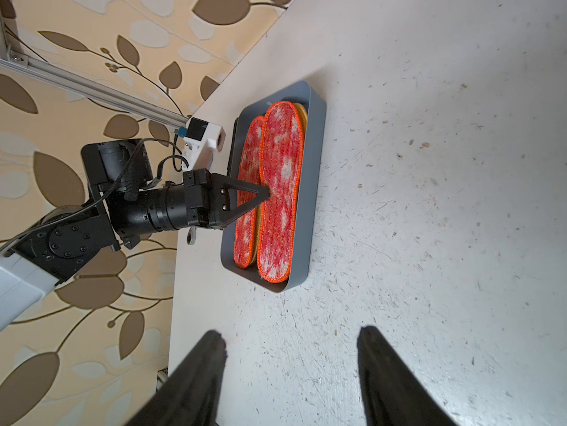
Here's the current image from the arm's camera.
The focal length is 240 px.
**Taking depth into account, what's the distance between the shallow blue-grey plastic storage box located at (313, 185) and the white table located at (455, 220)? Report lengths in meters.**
0.161 metres

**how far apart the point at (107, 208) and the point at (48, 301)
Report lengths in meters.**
0.467 metres

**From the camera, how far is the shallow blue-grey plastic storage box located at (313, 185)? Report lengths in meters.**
0.316 metres

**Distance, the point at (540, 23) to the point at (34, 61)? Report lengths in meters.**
0.914 metres

